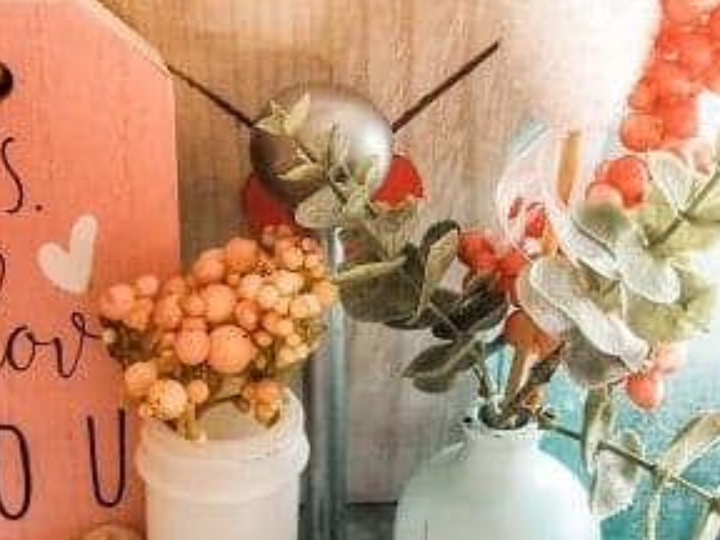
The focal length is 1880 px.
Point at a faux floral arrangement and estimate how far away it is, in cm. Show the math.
Location: (218, 328)
Endpoints: (123, 381), (326, 271)
Apparent span = √((326 − 123)² + (381 − 271)²) = 231 px
Physical span ≈ 5.4 cm
Depth = focal length × physical span ÷ apparent span = 1880 × 5.4 ÷ 231 = 43.9 cm
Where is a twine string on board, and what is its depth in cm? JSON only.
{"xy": [216, 96], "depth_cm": 51.6}
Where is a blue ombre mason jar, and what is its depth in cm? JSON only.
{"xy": [711, 381], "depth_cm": 49.8}
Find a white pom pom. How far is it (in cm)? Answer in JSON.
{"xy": [578, 38], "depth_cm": 39.0}
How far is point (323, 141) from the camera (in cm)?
44.2
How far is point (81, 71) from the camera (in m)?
0.462
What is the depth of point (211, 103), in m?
0.516
